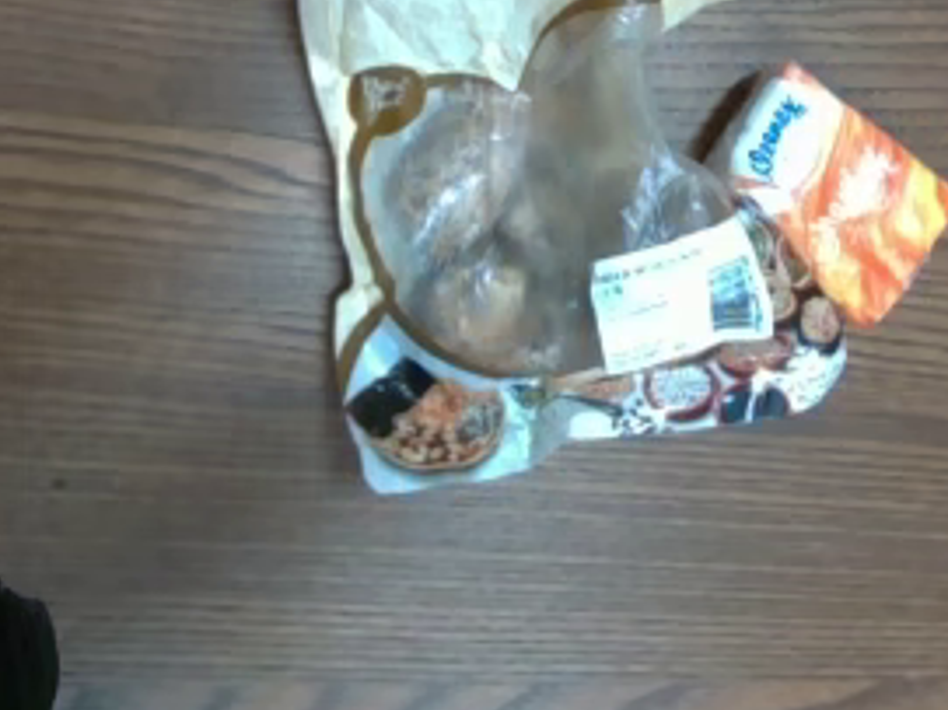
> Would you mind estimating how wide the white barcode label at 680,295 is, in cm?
About 3.1 cm, judging by the image.
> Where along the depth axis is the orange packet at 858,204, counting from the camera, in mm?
350 mm, roughly.
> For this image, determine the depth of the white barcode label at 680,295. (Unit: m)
0.308 m, roughly.
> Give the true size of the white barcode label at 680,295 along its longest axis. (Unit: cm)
It's about 4.7 cm long.
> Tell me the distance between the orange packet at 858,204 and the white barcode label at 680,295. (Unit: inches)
Close to 3.0 in.
